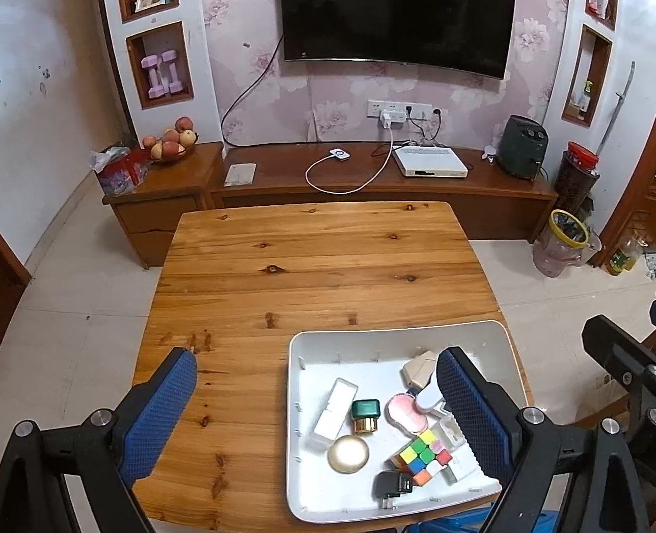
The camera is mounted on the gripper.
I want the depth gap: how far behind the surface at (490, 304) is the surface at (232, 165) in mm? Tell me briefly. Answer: It's 831 millimetres deeper.
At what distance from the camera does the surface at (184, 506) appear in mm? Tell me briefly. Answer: Around 290 millimetres.
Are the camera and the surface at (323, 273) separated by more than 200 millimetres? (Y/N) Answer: Y
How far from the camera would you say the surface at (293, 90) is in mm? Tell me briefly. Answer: It's 1272 millimetres away.
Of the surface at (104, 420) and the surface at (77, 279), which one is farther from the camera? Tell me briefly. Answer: The more distant is the surface at (77, 279).
